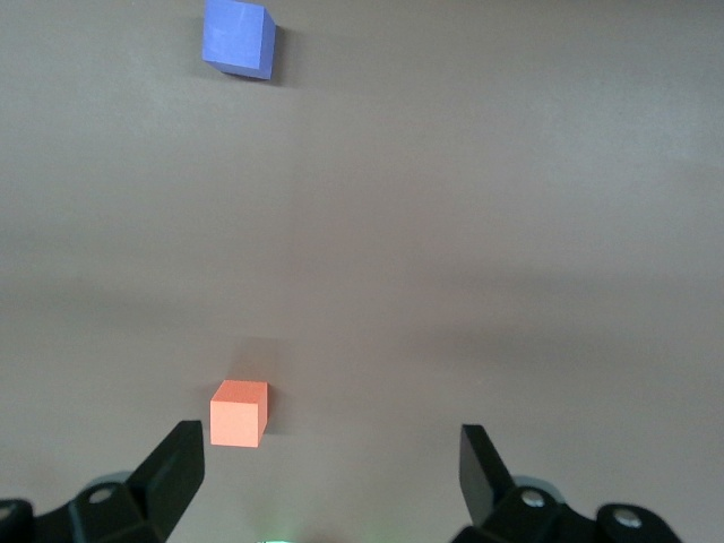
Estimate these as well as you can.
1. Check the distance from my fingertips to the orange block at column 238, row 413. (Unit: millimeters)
About 427 mm
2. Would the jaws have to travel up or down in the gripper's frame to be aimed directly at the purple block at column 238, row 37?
Up
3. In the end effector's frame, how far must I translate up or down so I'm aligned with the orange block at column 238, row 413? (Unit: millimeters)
Down: 160 mm
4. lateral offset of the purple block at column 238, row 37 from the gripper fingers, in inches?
Left: 4.6 in
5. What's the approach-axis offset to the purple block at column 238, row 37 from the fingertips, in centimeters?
About 31.6 cm
